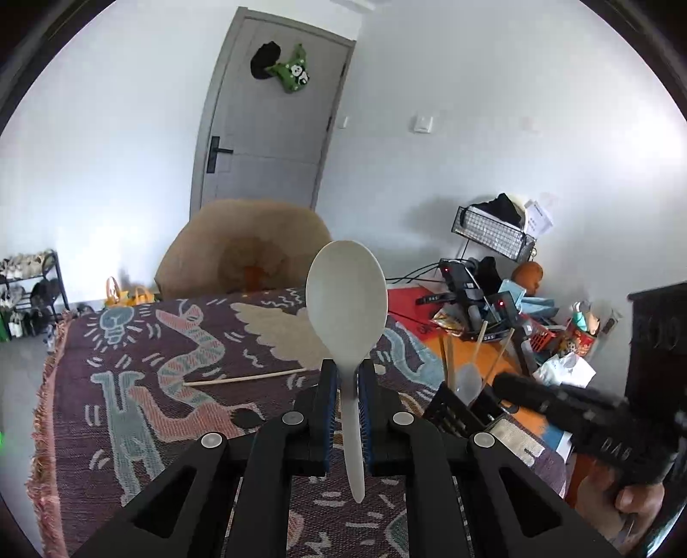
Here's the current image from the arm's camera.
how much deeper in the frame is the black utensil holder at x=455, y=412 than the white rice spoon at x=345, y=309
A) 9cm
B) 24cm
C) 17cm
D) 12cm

D)

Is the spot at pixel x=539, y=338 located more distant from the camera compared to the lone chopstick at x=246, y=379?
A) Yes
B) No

A)

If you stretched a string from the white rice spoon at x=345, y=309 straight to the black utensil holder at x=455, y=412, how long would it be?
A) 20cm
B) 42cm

A)

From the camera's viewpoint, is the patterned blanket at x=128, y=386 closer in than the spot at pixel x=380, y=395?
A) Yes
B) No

B)

